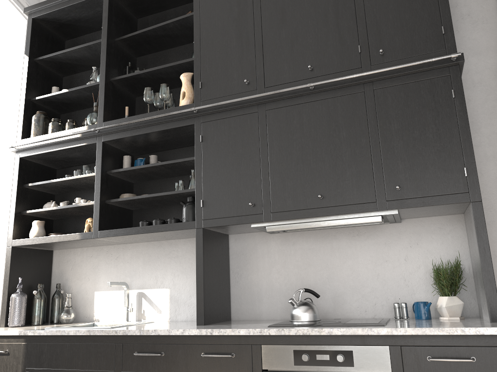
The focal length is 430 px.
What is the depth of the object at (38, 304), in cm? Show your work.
Edges: (40, 283), (38, 325)
Real size ≈ 31.2 cm
Apparent size = √((40 − 38)² + (325 − 283)²) = 42 px
Distance = focal length × real size / apparent size = 430 × 31.2 / 42 = 319.4 cm
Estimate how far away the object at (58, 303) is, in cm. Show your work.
Edges: (59, 283), (55, 323)
Real size ≈ 31.6 cm
Apparent size = √((59 − 55)² + (323 − 283)²) = 40 px
Distance = focal length × real size / apparent size = 430 × 31.6 / 40 = 339.7 cm
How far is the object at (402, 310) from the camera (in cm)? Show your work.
Edges: (400, 302), (400, 319)
Real size ≈ 9.7 cm
Apparent size = 319 − 302 = 17 px
Distance = focal length × real size / apparent size = 430 × 9.7 / 17 = 245.4 cm
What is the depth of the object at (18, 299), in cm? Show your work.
Edges: (20, 277), (16, 326)
Real size ≈ 36.3 cm
Apparent size = √((20 − 16)² + (326 − 277)²) = 49 px
Distance = focal length × real size / apparent size = 430 × 36.3 / 49 = 318.6 cm
